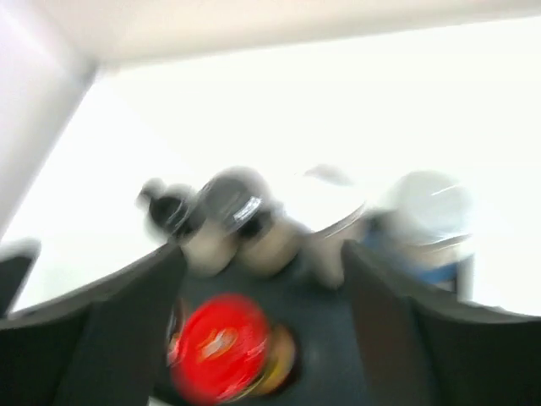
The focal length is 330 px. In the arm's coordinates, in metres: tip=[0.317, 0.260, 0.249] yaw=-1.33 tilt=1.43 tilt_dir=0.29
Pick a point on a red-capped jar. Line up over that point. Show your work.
Red-capped jar: at (233, 355)
Going straight down, the gripper lands at: (338, 336)
Error right in the picture ≈ -0.049 m
Error up in the picture ≈ -0.032 m
Picture right, in the arm's axes = (cos(yaw), sin(yaw)) = (cos(-1.33), sin(-1.33)) = (0.238, -0.971)
Picture up, in the arm's axes = (-sin(yaw), cos(yaw)) = (0.971, 0.238)
Move = error right × picture right + error up × picture up = -0.049 × (0.238, -0.971) + (-0.032) × (0.971, 0.238) = (-0.043, 0.040) m
Target = tip + move = (0.317, 0.260) + (-0.043, 0.040) = (0.274, 0.300) m
Length of the move = √((-0.043)² + 0.040²) = 0.059 m
Lined up already (within 0.02 m)? 0.059 ≥ 0.02, so no
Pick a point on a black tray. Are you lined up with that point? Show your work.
Black tray: at (316, 313)
Going straight down, the gripper lands at: (338, 336)
Error right in the picture ≈ -0.020 m
Error up in the picture ≈ 0.024 m
Picture right, in the arm's axes = (cos(yaw), sin(yaw)) = (cos(-1.33), sin(-1.33)) = (0.238, -0.971)
Picture up, in the arm's axes = (-sin(yaw), cos(yaw)) = (0.971, 0.238)
Move = error right × picture right + error up × picture up = -0.020 × (0.238, -0.971) + 0.024 × (0.971, 0.238) = (0.019, 0.025) m
Target = tip + move = (0.317, 0.260) + (0.019, 0.025) = (0.336, 0.285) m
Length of the move = √(0.019² + 0.025²) = 0.031 m
Lined up (within 0.02 m)? 0.031 ≥ 0.02, so no
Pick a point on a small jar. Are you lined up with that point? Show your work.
Small jar: at (235, 202)
Going straight down, the gripper lands at: (338, 336)
Error right in the picture ≈ -0.057 m
Error up in the picture ≈ 0.090 m
Picture right, in the arm's axes = (cos(yaw), sin(yaw)) = (cos(-1.33), sin(-1.33)) = (0.238, -0.971)
Picture up, in the arm's axes = (-sin(yaw), cos(yaw)) = (0.971, 0.238)
Move = error right × picture right + error up × picture up = -0.057 × (0.238, -0.971) + 0.090 × (0.971, 0.238) = (0.074, 0.077) m
Target = tip + move = (0.317, 0.260) + (0.074, 0.077) = (0.391, 0.337) m
Length of the move = √(0.074² + 0.077²) = 0.107 m
Lined up (within 0.02 m)? 0.107 ≥ 0.02, so no
